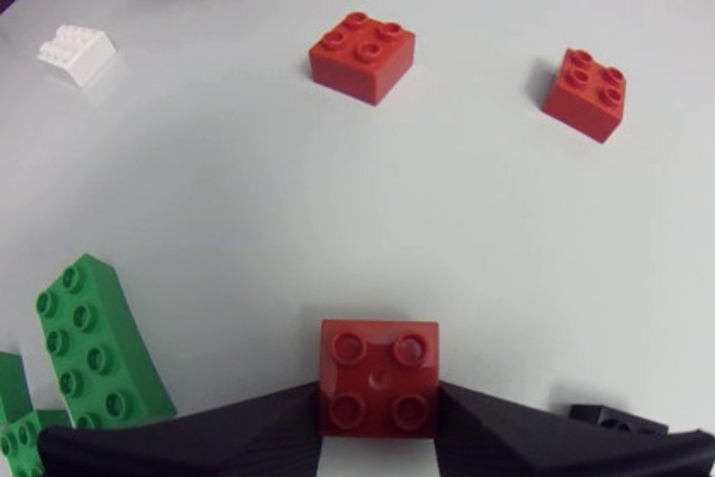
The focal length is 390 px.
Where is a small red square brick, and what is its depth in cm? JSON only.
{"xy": [377, 353], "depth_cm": 10.5}
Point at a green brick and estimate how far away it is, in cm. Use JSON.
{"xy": [108, 376], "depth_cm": 9.7}
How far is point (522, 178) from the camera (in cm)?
13.7
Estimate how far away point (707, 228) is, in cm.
13.6
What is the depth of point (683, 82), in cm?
16.3
